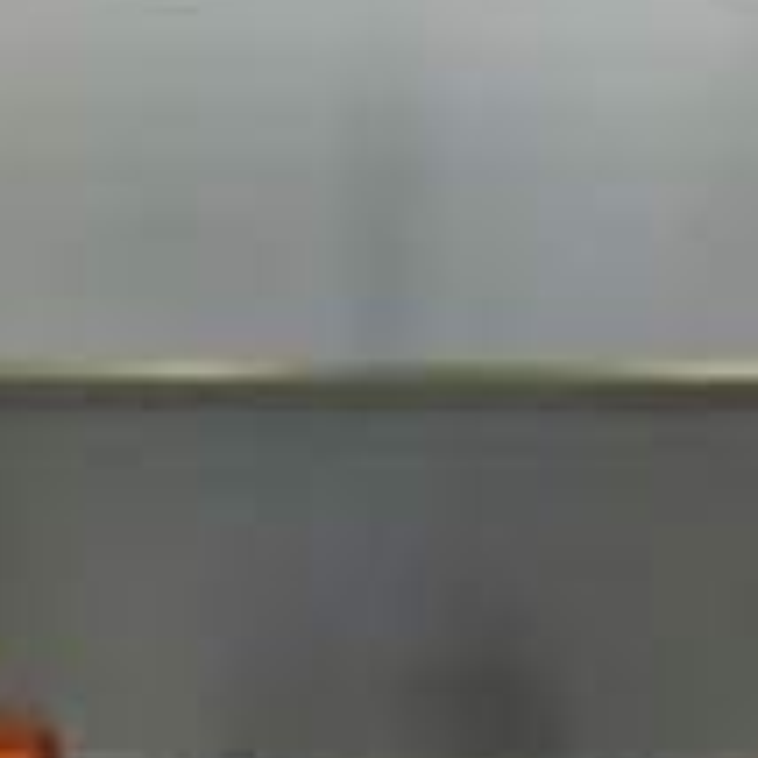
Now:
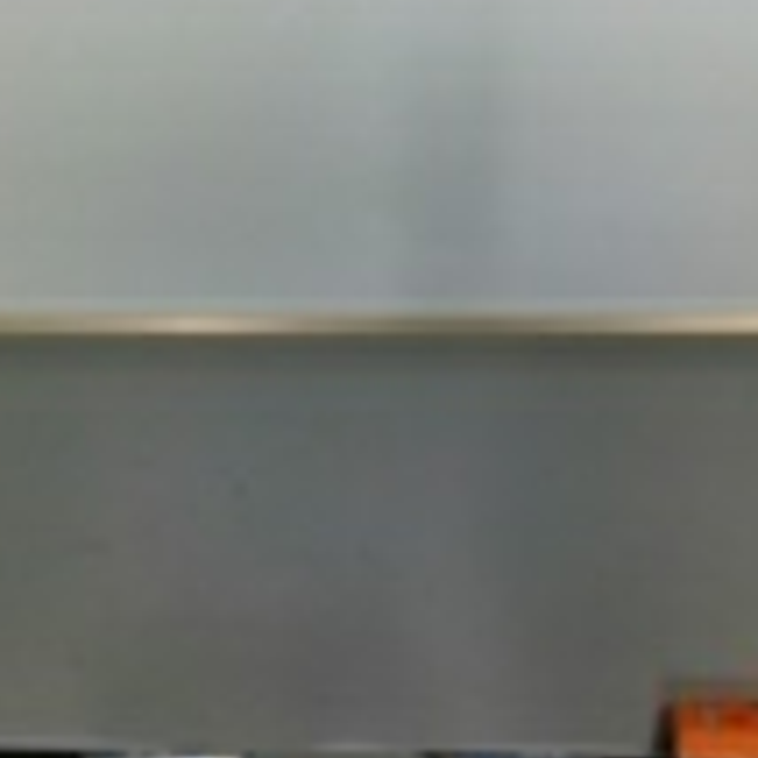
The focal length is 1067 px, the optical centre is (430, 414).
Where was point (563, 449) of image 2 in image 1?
[695, 485]
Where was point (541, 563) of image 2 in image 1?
[667, 597]
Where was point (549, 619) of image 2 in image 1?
[670, 654]
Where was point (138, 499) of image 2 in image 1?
[270, 533]
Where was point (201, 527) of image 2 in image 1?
[331, 561]
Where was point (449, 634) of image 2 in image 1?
[570, 668]
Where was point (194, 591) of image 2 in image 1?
[319, 625]
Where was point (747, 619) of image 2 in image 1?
out of view
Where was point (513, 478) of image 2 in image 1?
[644, 513]
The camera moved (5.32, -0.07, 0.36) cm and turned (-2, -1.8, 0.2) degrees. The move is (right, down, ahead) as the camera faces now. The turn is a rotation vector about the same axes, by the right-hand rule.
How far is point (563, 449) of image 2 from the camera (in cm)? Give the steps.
Match in image 1: (695, 485)
Lens distortion: small
Without the rotation = (695, 485) rotated by (2, 1.8, -0.2) degrees = (731, 447)
Parallax in x = 731 − 563 = 168 px
Pixels from centre = 731 − 430 = 301 px
Depth = (focal length × move right − pixels from centre × move ahead) ÷ parallax = (1067 × 5.32 − 301 × 0.36) ÷ 168 = (5676.44 − 108.36) ÷ 168 = 5568.08 ÷ 168 = 33.1 cm
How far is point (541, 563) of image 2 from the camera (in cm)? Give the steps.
Match in image 1: (667, 597)
Lens distortion: small
Without the rotation = (667, 597) rotated by (2, 1.8, -0.2) degrees = (702, 559)
Parallax in x = 702 − 541 = 161 px
Pixels from centre = 702 − 430 = 272 px
Depth = (focal length × move right − pixels from centre × move ahead) ÷ parallax = (1067 × 5.32 − 272 × 0.36) ÷ 161 = (5676.44 − 97.92) ÷ 161 = 5578.52 ÷ 161 = 34.6 cm
